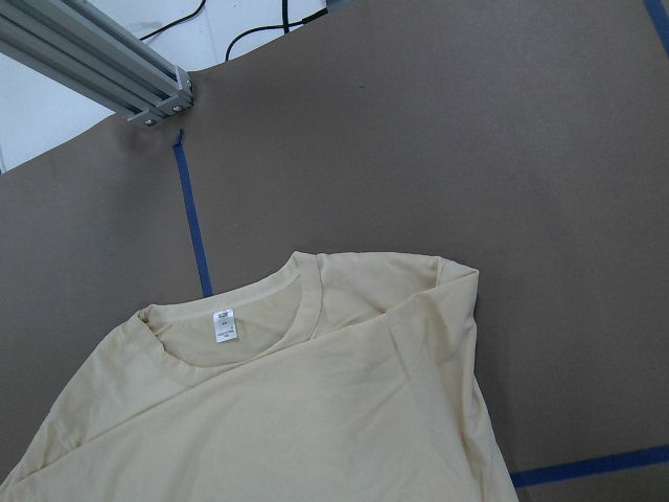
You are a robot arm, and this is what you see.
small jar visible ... False
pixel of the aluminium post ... column 115, row 63
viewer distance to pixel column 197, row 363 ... 0.426m
